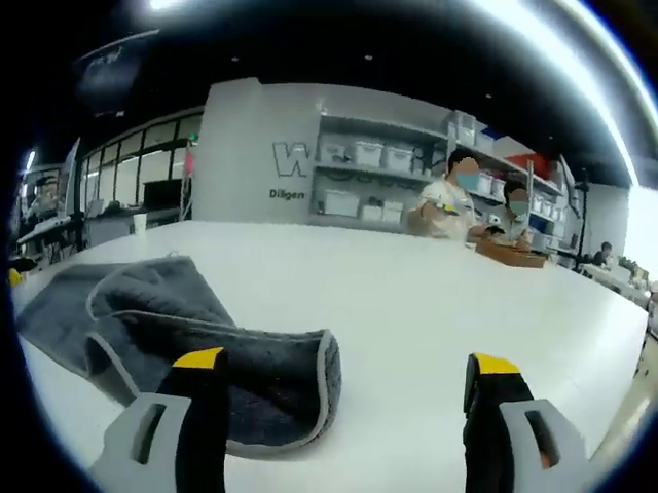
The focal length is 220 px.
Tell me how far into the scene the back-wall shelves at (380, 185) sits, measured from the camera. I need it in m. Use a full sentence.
The camera sees the back-wall shelves at (380, 185) at a depth of 2.70m.
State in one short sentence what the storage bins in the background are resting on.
The storage bins are on the shelves.
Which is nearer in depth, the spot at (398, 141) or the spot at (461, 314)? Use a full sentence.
Between the spot at (398, 141) and the spot at (461, 314), the one more in the foreground is the spot at (461, 314).
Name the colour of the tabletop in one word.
White
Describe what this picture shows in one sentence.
A fisheye view shows a two-jawed gripper over a table with a crumpled cloth on it, with people and storage shelves in the background.
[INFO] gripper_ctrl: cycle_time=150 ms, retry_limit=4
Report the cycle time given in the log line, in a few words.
150 ms
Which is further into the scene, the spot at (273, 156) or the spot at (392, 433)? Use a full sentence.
Depth comparison of the spot at (273, 156) and the spot at (392, 433): the farther is the spot at (273, 156).
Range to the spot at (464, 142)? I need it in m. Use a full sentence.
The spot at (464, 142) lies at roughly 2.06m from the camera.
